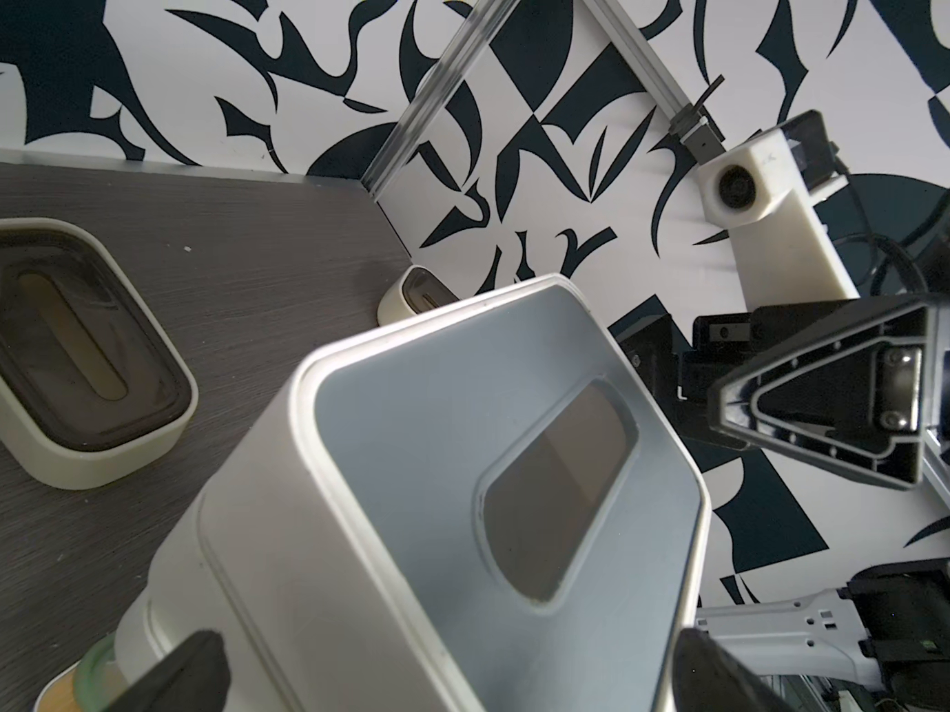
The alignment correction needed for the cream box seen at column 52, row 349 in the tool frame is 288 mm to the left and 37 mm down.
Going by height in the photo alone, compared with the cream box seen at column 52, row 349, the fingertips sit lower.
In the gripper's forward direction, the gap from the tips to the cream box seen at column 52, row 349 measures 260 mm.
